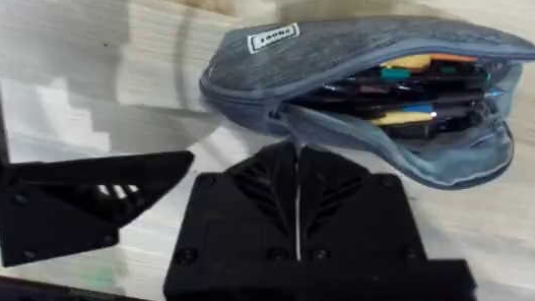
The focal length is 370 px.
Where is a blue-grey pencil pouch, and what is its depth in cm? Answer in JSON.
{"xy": [275, 61], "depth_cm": 23.8}
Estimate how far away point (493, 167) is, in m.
0.254
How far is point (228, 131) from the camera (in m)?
0.323
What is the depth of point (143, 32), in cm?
29.6
